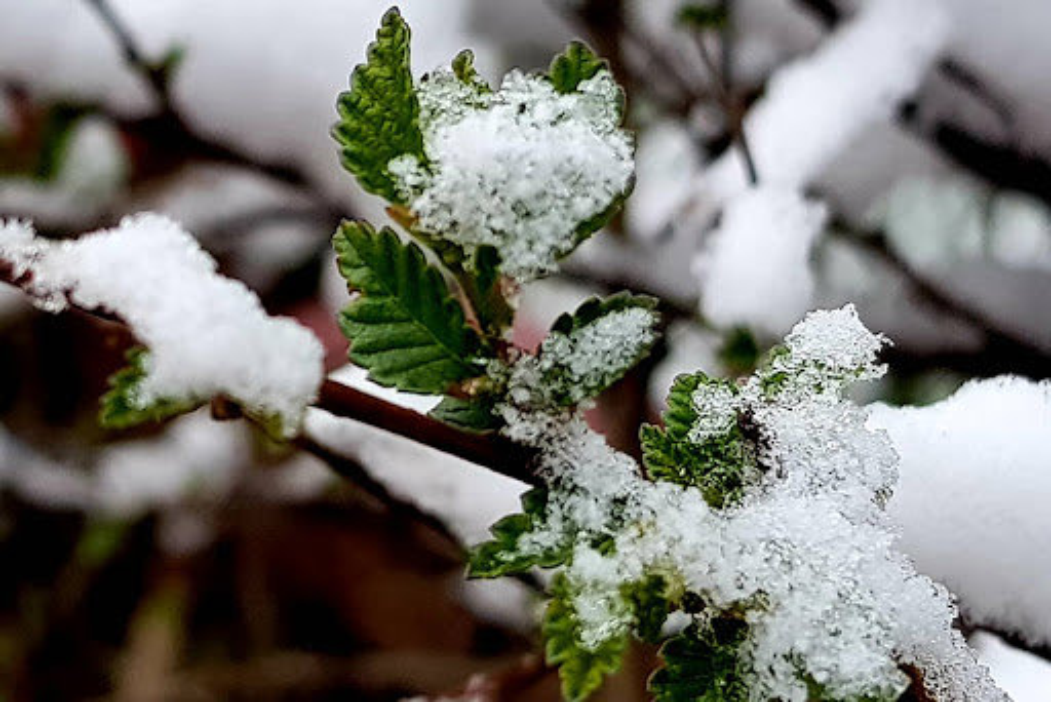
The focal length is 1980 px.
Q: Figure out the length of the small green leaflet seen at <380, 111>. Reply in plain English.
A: About 21 millimetres.
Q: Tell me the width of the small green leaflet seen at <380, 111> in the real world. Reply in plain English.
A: Just about 9 millimetres.
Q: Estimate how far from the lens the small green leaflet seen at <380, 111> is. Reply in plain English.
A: Roughly 226 millimetres.
